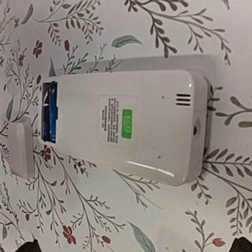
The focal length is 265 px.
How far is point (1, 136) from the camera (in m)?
0.294
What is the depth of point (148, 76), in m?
0.127
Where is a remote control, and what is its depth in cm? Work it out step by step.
Position in the image: (130, 126)
Edge pixels: (119, 170), (125, 71)
Size in the image = √((125 − 119)² + (170 − 71)²) = 99 px
Physical size ≈ 5.3 cm
Distance = focal length × physical size ÷ size in the image = 265 × 5.3 ÷ 99 = 14.2 cm
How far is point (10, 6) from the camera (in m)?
0.278
